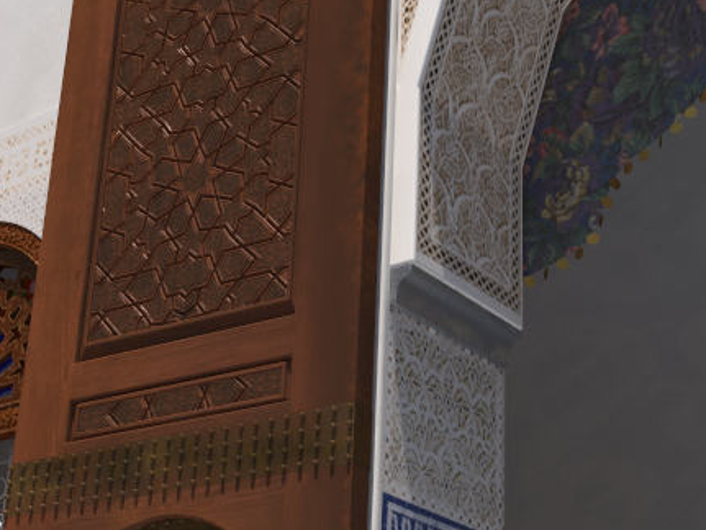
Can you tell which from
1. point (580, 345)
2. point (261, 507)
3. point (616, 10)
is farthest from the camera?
point (580, 345)

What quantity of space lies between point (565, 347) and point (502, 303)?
2.54 m

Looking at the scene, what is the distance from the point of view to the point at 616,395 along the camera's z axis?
14.1 ft

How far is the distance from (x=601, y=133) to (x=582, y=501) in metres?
2.35

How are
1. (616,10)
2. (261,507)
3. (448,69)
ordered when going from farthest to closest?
(616,10) → (448,69) → (261,507)

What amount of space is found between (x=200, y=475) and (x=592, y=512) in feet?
8.49

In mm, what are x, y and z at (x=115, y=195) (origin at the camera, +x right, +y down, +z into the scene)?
(-343, -99, 2111)

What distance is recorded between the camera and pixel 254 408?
5.91 ft

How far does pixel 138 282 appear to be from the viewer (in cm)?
201

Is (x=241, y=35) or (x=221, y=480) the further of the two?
(x=241, y=35)

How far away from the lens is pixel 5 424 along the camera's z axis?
2246mm

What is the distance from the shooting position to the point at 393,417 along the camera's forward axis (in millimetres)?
1777

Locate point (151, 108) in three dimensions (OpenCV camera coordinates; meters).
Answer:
(-0.29, -0.23, 2.14)

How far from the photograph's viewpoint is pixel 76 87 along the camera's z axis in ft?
7.39

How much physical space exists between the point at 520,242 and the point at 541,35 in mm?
320

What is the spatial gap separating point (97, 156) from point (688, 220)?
2.61 meters

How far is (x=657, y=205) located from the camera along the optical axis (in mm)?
4455

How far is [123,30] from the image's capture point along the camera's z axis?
2248 mm

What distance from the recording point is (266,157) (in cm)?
197

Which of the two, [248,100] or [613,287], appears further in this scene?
[613,287]

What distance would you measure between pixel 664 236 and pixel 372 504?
2.87 meters

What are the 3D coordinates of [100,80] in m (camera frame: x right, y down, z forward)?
(-0.38, -0.28, 2.22)

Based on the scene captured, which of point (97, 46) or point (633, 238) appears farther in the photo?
point (633, 238)
